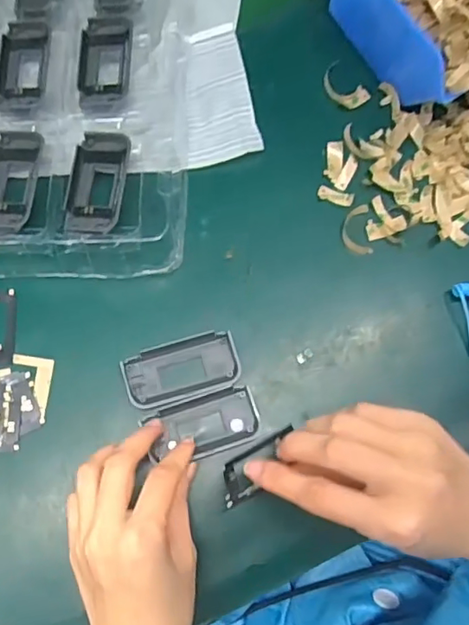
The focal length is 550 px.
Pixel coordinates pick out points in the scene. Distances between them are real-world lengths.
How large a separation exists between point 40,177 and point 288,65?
196 millimetres

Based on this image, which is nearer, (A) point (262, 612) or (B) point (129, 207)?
(B) point (129, 207)

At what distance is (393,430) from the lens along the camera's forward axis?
29.2cm

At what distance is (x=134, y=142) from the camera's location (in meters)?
0.401

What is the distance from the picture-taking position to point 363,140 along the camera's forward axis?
0.425m

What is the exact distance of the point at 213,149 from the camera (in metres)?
0.410

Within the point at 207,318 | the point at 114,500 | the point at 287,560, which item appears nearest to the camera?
the point at 114,500

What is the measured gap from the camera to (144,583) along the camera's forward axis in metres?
0.265

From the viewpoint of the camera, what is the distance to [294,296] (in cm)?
39.2

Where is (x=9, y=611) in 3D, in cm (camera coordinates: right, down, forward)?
(-14.2, 19.0, 31.5)

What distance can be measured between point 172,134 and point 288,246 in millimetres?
115

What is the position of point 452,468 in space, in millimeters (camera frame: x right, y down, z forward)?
(110, 80, 286)

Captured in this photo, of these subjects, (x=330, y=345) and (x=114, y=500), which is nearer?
(x=114, y=500)

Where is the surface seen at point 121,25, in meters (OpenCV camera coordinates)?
(-0.085, -0.207, 0.430)

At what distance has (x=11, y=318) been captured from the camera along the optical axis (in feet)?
1.215

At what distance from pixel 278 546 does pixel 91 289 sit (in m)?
0.212

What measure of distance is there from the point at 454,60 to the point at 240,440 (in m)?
0.286

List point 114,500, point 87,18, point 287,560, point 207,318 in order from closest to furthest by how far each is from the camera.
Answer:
point 114,500 → point 287,560 → point 207,318 → point 87,18

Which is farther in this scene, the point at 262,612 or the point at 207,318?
the point at 262,612

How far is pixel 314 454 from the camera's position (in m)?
0.279

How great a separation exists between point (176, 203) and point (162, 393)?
0.129 m

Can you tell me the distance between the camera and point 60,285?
1.234 ft

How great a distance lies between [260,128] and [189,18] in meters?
0.110
